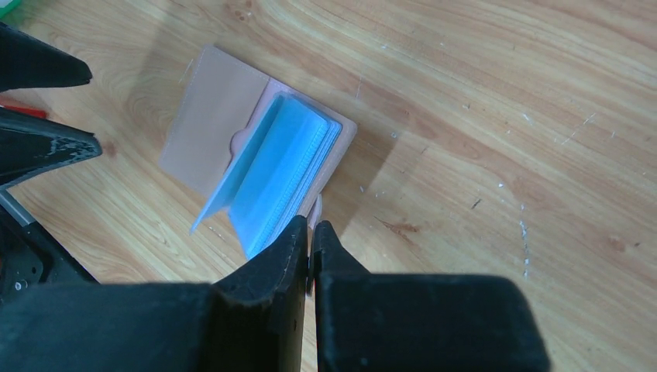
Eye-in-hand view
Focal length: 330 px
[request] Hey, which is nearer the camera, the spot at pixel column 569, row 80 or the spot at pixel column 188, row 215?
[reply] The spot at pixel column 569, row 80 is the nearer one.
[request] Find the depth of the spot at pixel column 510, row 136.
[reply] Its depth is about 18.9 centimetres.
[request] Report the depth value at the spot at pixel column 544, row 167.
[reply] It's about 18.5 centimetres away.
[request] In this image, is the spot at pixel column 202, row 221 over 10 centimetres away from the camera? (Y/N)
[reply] Y
